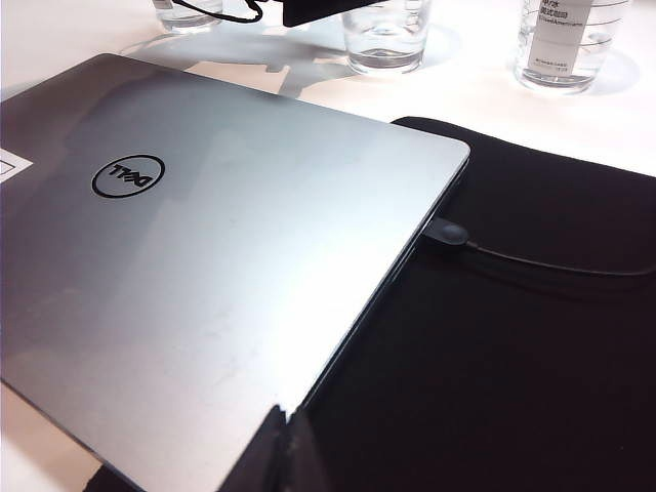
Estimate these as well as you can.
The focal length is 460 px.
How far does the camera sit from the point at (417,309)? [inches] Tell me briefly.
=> In camera coordinates, the point at (417,309) has a depth of 8.2 in.
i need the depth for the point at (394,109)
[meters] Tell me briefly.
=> In camera coordinates, the point at (394,109) has a depth of 0.348 m.
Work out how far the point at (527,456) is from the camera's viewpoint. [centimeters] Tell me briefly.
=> Looking through the camera, the point at (527,456) is about 16.4 cm away.
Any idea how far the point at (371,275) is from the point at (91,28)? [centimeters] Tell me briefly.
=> The point at (371,275) and the point at (91,28) are 46.5 cm apart.
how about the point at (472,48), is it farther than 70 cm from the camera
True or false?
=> false
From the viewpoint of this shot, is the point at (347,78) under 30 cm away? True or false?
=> false
